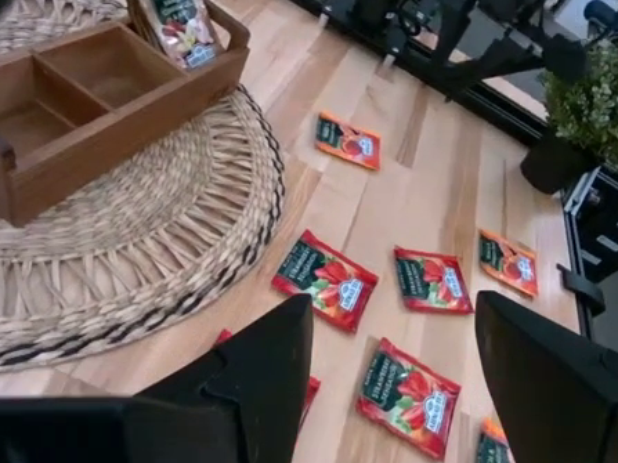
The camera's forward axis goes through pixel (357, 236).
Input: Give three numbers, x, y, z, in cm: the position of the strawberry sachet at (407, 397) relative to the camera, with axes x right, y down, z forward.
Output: 3.8, 11.9, 33.1
